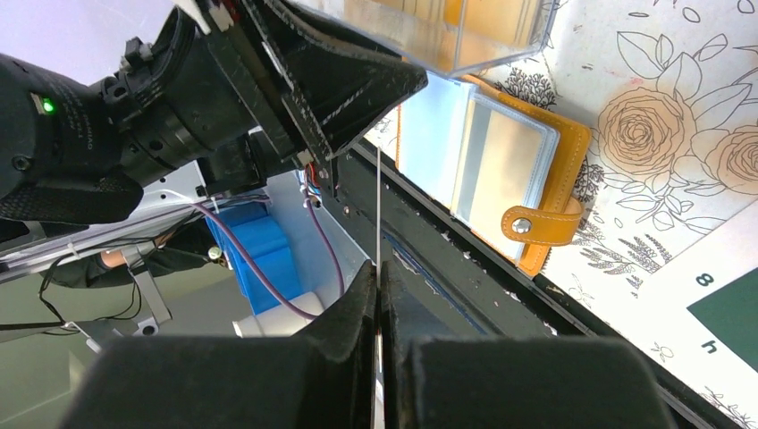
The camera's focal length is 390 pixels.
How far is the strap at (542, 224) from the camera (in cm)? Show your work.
Real size ≈ 3.9 cm
Opposite edges: (503, 232), (580, 218)
Size in the image = √((580 - 503)² + (232 - 218)²) = 78 px
Depth = focal length · real size / size in the image = 390 · 3.9 / 78 = 19.5 cm
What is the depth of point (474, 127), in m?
0.240
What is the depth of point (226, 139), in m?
0.216
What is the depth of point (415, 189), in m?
0.349
